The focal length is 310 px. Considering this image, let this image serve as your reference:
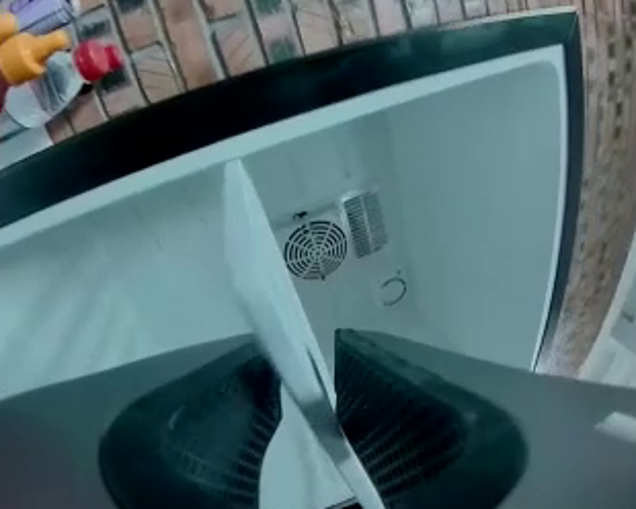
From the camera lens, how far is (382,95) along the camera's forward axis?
113 mm

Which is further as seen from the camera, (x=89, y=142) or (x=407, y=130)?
(x=407, y=130)

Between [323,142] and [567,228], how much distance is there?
0.243 m

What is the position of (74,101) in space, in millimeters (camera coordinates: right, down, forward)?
(-342, -197, 325)

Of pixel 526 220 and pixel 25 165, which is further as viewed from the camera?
pixel 526 220

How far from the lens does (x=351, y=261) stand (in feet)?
1.344

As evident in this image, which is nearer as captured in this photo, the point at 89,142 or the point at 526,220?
the point at 89,142

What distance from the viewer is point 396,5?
37.4 centimetres

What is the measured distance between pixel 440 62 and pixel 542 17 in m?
0.080

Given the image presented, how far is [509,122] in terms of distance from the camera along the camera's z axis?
18.5 cm

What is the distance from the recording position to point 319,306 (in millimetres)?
429

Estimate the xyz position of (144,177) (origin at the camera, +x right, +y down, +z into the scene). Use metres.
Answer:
(-0.065, -0.027, 0.103)

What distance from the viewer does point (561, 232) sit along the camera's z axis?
199 mm

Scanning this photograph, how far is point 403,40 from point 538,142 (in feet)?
0.440

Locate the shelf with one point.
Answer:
(263, 267)

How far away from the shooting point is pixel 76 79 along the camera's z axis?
7.18 inches

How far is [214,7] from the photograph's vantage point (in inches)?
12.41

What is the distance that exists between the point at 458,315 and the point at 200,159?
368 mm
